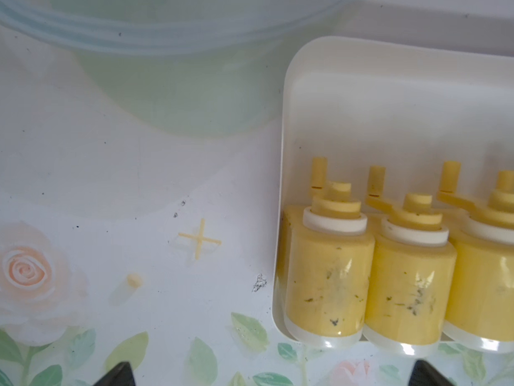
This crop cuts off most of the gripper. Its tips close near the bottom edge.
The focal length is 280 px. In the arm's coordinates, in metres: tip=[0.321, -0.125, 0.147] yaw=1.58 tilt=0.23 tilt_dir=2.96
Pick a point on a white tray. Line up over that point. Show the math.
White tray: at (401, 108)
Spot straight below the gripper: (268, 244)
Gap right in the image ≈ 0.100 m
Gap up in the image ≈ 0.097 m
Image right, in the arm's axes = (cos(yaw), sin(yaw)) = (cos(1.58), sin(1.58)) = (-0.009, 1.000)
Image up, in the arm's axes = (-sin(yaw), cos(yaw)) = (-1.000, -0.009)
Move = gap right × image right + gap up × image up = 0.100 × (-0.009, 1.000) + 0.097 × (-1.000, -0.009) = (-0.098, 0.099) m
Target = tip + move = (0.321, -0.125) + (-0.098, 0.099) = (0.223, -0.026) m
Length of the move = √((-0.098)² + 0.099²) = 0.139 m
Lined up before the move (within 0.02 m)? 0.139 ≥ 0.02, so no
